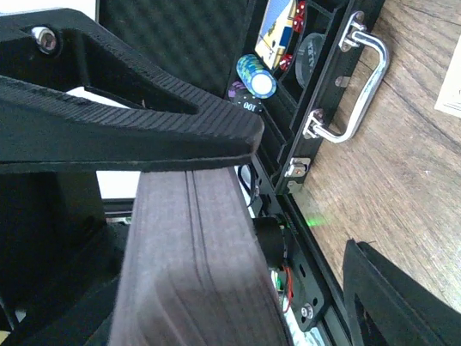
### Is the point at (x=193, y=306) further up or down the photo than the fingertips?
down

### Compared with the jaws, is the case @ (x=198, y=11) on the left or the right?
left

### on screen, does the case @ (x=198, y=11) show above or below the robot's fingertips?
above

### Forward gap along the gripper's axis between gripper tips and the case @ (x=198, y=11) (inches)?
17.0 in

